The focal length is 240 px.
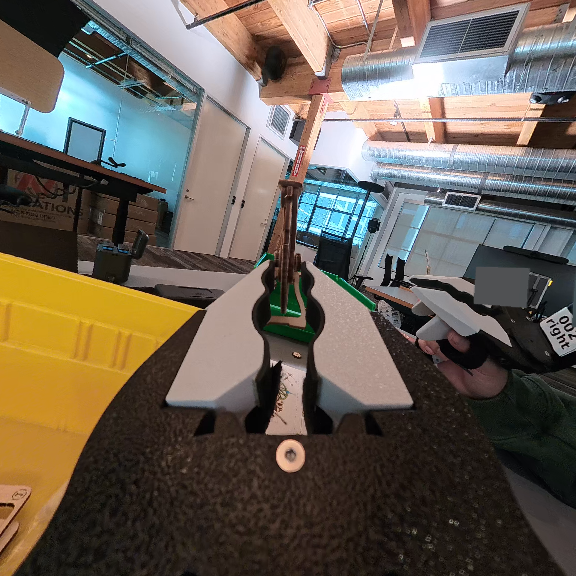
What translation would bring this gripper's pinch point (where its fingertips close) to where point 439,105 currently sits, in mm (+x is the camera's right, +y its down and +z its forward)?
(2314, -2776, 3543)

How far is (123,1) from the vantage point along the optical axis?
2583 millimetres

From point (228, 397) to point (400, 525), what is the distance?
0.144 feet

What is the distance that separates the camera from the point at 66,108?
8.531 ft

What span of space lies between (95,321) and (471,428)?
7.43 inches

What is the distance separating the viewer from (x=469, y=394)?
28.4 cm

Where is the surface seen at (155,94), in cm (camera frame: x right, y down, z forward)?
(-173.3, -252.3, 315.4)

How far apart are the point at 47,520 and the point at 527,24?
414.6cm

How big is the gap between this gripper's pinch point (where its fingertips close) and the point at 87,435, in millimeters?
174

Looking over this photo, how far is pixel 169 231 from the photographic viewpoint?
395.2 cm

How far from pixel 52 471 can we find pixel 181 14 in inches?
182.75

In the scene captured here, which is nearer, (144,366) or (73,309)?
(144,366)

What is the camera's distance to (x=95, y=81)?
2690 millimetres

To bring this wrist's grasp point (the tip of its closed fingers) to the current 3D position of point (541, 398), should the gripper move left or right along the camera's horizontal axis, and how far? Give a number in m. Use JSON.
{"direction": "right", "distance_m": 0.285}

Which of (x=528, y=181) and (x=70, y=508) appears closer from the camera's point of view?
(x=70, y=508)

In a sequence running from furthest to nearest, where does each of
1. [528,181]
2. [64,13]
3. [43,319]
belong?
[528,181] → [64,13] → [43,319]

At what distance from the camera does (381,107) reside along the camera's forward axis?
432.9 cm

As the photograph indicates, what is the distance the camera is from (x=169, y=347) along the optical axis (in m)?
0.079

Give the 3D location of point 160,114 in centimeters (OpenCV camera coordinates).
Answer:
(-172.8, -235.3, 327.1)

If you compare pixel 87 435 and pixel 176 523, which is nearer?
pixel 176 523

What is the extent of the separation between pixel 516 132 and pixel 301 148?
11.321ft

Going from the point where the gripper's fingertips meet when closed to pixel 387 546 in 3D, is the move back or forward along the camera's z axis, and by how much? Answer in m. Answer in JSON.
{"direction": "back", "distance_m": 0.113}

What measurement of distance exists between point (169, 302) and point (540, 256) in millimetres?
6286

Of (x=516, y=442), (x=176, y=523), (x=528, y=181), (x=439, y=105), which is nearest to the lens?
(x=176, y=523)

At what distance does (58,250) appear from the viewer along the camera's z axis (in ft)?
1.238

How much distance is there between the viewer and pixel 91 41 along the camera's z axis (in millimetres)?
2580

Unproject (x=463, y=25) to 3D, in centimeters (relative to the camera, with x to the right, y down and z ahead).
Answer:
(140.4, -210.3, 193.4)
